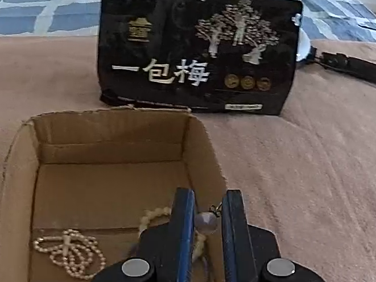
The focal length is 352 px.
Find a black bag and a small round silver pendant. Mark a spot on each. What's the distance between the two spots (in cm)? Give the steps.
Black bag: pixel (197, 53), depth ≈ 40.1 cm
Small round silver pendant: pixel (206, 222), depth ≈ 11.8 cm
Difference across the image ≈ 10.4 cm
Depth difference = 40.1 − 11.8 = 28.3 cm
Total distance = √(difference across the image² + depth difference²) = √(10.4² + 28.3²) = 30.2 cm
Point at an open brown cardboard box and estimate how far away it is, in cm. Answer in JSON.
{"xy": [22, 206], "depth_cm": 26.0}
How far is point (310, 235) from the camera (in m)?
0.314
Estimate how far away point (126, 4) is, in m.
0.368
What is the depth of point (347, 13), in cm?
86.7
